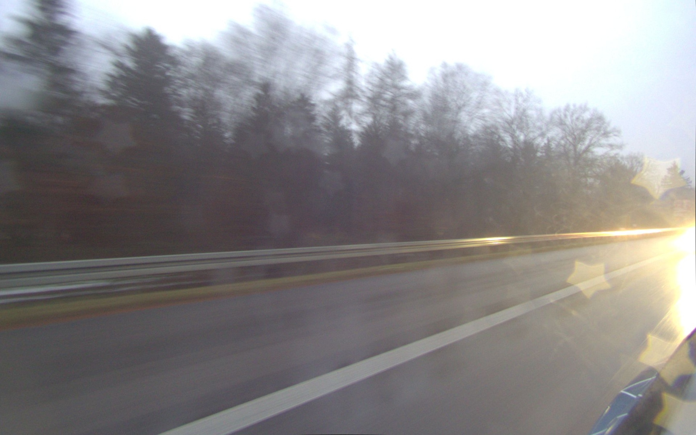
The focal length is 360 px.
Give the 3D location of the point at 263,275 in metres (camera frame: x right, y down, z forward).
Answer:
(-2.77, 2.07, 12.49)

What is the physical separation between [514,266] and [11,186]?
13.4m

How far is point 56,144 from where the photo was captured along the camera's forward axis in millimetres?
7981

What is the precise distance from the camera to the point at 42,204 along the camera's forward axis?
8.48m

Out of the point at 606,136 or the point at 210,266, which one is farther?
the point at 606,136

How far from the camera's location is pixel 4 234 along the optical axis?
750 centimetres

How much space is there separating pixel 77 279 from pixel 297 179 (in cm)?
857

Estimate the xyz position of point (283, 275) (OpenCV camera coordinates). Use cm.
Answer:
(-223, 221, 1336)

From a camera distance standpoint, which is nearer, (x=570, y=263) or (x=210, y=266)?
(x=210, y=266)

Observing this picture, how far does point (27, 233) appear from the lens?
784cm

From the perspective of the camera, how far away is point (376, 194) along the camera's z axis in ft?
122

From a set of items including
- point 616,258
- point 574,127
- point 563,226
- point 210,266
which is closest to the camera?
point 210,266

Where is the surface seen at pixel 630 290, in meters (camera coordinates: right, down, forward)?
(6.11, 1.57, 7.66)

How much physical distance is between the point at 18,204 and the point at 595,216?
47.1 metres

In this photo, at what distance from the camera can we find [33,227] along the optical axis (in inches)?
332

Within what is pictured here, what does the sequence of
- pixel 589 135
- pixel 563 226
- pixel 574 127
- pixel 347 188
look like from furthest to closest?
pixel 589 135
pixel 574 127
pixel 347 188
pixel 563 226

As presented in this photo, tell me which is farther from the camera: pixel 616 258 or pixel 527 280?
pixel 616 258

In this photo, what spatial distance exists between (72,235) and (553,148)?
222ft

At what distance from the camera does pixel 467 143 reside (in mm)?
43482

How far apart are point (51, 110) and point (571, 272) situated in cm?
1416

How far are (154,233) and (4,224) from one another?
13.9ft

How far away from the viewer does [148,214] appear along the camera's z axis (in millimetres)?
10576

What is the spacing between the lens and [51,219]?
377 inches
